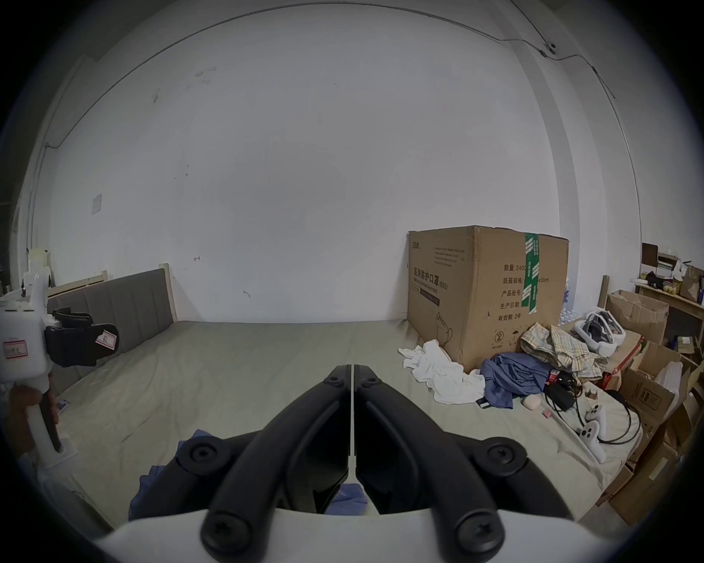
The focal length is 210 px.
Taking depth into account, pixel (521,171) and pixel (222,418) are 205.6 cm apart.
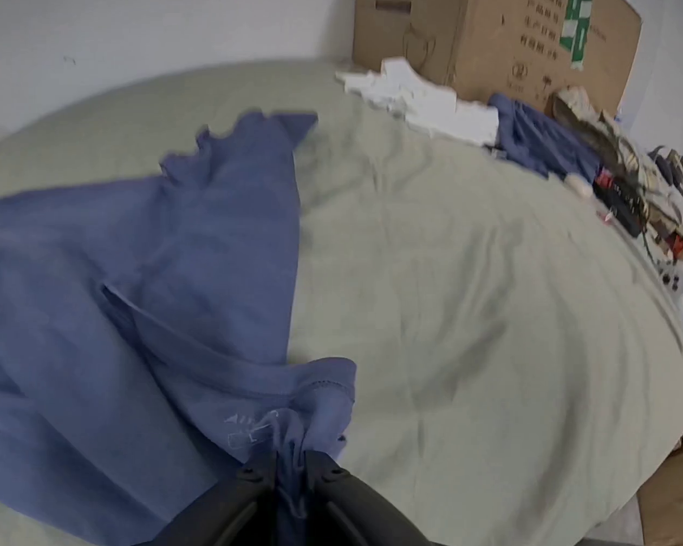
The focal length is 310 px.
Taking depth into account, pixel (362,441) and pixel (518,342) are 13.6 cm apart.
